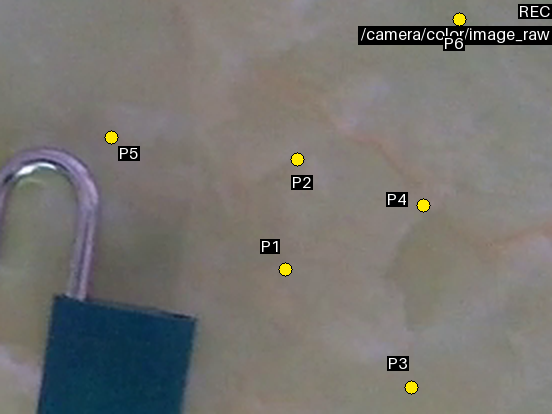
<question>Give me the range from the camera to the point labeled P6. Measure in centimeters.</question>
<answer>14.1</answer>
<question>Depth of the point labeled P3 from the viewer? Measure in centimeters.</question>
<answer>13.9</answer>
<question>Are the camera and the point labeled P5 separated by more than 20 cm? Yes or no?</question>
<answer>no</answer>
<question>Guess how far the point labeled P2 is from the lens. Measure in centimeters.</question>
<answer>13.8</answer>
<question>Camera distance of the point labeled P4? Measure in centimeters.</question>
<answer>14.0</answer>
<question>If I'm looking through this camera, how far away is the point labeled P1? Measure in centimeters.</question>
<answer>13.7</answer>
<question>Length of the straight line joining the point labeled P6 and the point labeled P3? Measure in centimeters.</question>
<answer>6.3</answer>
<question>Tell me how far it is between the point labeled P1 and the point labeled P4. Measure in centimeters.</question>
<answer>2.6</answer>
